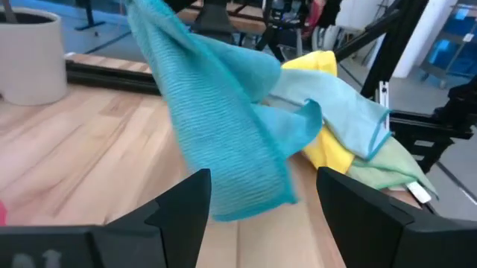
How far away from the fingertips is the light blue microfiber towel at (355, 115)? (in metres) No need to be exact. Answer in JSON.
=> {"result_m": 0.39}
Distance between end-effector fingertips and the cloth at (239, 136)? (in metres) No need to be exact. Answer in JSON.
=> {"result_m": 0.04}
